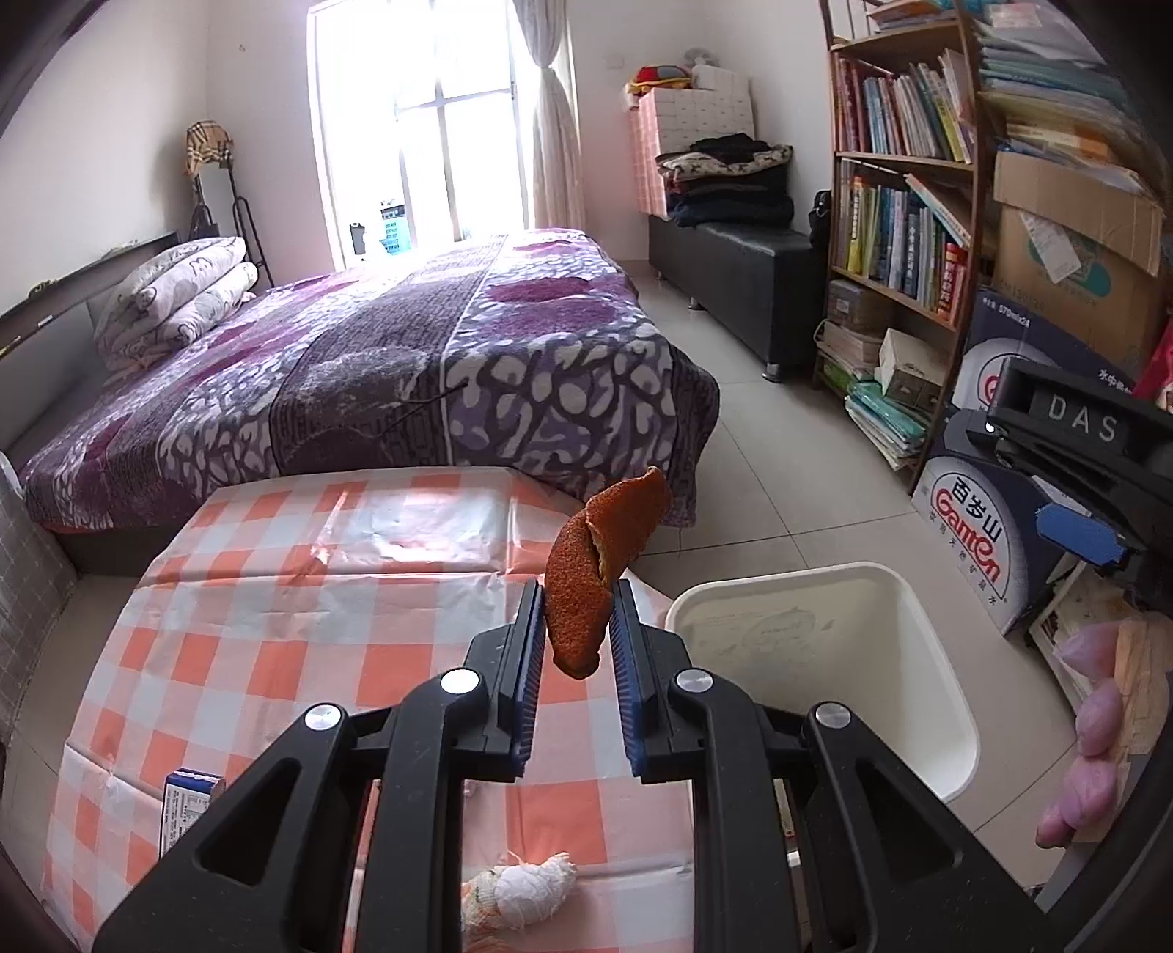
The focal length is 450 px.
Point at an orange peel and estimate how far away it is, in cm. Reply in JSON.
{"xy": [594, 565], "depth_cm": 11.4}
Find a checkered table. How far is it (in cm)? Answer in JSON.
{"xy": [294, 624], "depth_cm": 31.7}
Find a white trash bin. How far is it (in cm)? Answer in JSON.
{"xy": [866, 631], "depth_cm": 34.4}
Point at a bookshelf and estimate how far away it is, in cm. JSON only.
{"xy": [902, 184], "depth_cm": 61.8}
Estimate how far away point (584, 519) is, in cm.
12.2
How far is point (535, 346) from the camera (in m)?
0.51
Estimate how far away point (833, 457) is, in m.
0.88
